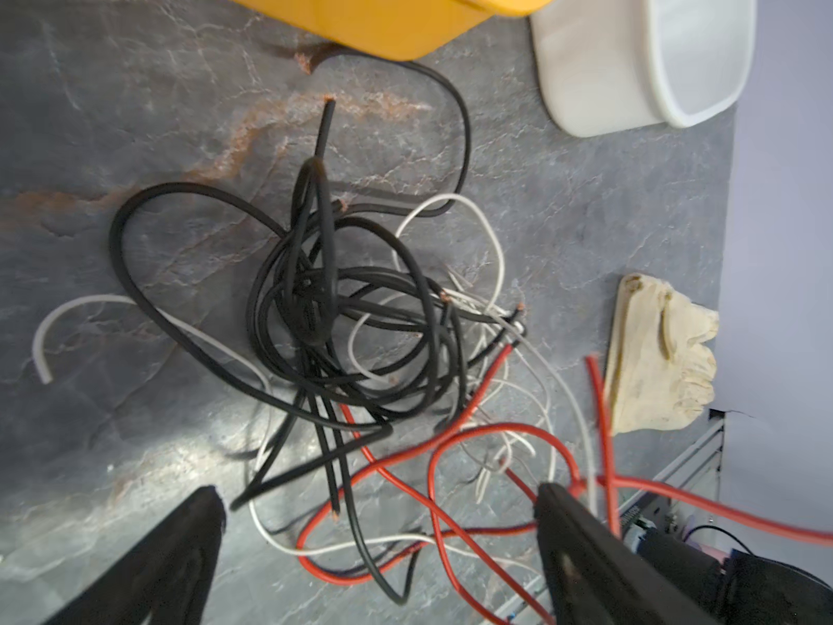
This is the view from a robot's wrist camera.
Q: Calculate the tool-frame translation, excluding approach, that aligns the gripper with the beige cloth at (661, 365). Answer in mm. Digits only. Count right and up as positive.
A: 292, -118
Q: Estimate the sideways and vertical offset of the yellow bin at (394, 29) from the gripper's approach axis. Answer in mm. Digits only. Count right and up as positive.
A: 10, 114
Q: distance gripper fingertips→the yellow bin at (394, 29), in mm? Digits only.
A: 148
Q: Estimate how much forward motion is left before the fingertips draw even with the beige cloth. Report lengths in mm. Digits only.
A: 223
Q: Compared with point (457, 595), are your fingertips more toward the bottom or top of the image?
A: top
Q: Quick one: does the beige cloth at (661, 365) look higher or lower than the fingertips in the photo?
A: higher
